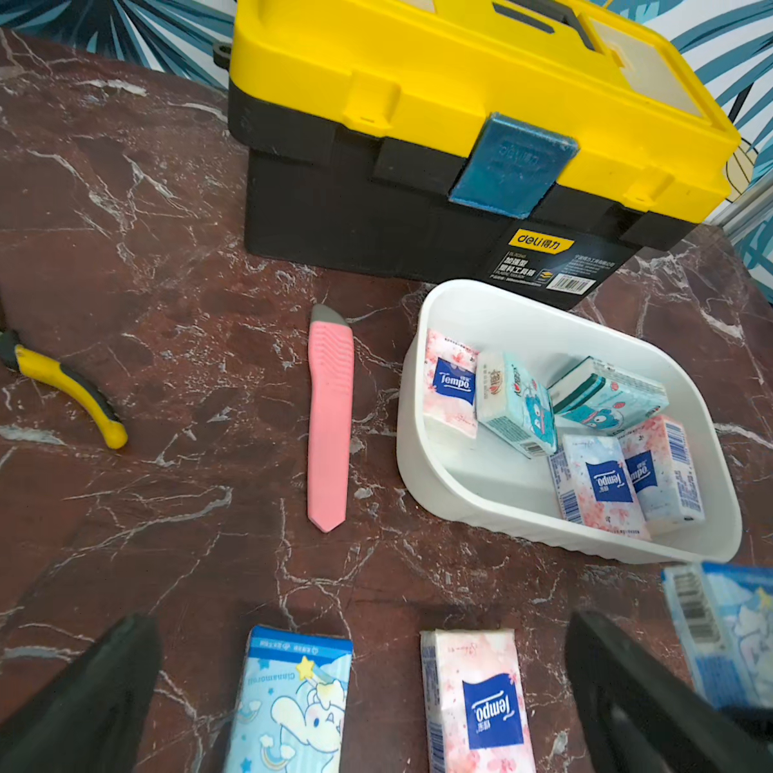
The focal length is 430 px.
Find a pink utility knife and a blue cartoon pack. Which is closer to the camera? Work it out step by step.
Pink utility knife: at (330, 347), depth: about 31.9 cm
Blue cartoon pack: at (295, 674), depth: about 20.8 cm
Comparison: 20.8 < 31.9
Closer to the camera: blue cartoon pack
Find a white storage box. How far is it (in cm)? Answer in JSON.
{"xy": [549, 334], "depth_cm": 35.2}
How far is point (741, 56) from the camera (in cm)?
50.4
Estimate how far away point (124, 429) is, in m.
0.250
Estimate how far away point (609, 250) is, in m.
0.370
